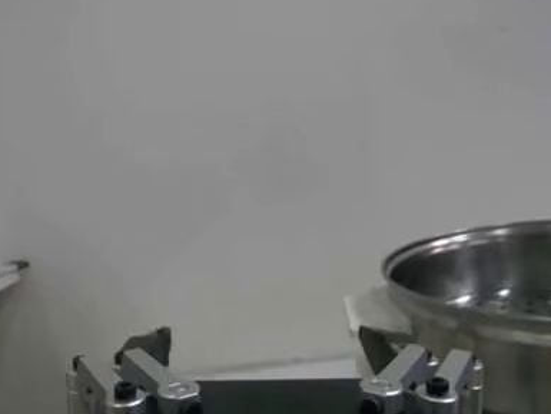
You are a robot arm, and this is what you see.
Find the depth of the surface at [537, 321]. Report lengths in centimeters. Its depth is about 27.0 centimeters.
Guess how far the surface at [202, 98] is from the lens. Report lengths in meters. Its depth is about 0.692 meters.
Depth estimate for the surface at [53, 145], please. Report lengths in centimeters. About 69.4 centimeters.
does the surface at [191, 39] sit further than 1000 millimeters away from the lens no
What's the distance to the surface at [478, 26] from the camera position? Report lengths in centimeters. 69.1 centimeters from the camera.
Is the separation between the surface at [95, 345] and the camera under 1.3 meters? yes
